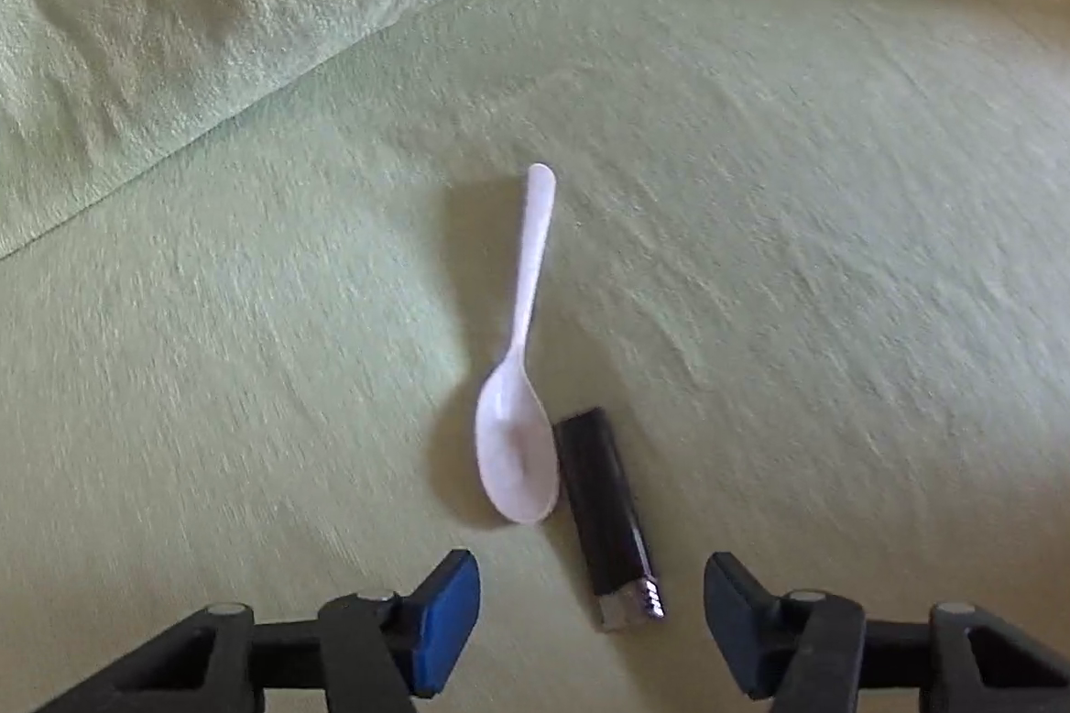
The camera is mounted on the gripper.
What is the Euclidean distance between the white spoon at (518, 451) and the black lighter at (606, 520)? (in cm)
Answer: 4.1 cm
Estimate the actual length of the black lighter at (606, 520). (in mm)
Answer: 77 mm
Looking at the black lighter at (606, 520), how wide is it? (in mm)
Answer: 21 mm
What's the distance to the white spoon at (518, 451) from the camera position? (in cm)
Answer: 24.6 cm
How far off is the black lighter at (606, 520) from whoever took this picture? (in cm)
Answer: 23.4 cm
